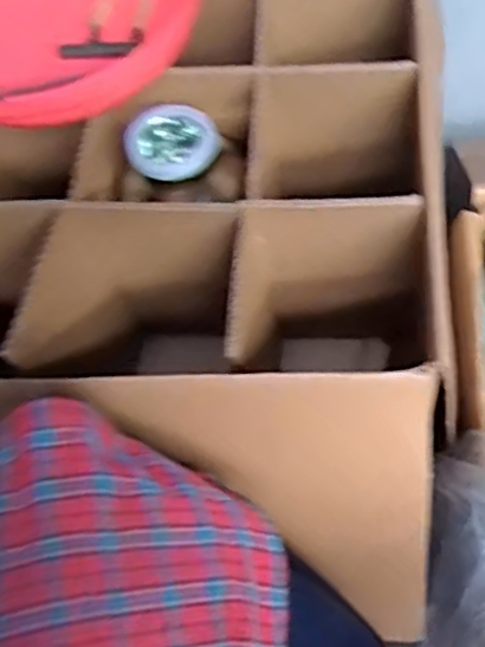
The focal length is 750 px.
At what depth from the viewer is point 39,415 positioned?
345 millimetres

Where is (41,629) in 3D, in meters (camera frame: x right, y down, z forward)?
(-0.076, 0.117, 0.301)

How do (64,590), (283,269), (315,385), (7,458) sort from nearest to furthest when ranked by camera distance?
1. (64,590)
2. (7,458)
3. (315,385)
4. (283,269)

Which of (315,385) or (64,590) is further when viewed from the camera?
(315,385)

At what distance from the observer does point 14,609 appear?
1.002 feet

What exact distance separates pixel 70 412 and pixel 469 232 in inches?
14.77

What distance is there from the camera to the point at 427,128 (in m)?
0.467

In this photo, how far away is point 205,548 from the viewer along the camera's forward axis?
0.345 m

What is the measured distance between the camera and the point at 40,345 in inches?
18.38

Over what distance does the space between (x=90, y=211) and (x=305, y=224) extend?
130 mm

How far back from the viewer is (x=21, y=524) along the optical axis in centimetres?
32.5

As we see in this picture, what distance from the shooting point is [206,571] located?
33.9cm

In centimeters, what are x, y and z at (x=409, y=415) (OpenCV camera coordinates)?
(9.4, 5.1, 41.3)

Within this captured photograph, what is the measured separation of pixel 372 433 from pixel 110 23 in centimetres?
33.3

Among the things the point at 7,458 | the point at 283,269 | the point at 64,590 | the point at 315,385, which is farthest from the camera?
the point at 283,269

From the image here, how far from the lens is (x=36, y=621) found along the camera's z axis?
302 millimetres

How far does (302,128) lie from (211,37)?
101mm

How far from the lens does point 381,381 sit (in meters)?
0.406

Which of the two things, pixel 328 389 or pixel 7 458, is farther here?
pixel 328 389

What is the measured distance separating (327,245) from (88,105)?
0.173 metres

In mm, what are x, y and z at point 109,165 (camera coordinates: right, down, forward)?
(-90, -109, 518)

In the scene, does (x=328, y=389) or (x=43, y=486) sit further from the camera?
(x=328, y=389)

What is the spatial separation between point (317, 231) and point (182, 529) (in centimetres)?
21.3
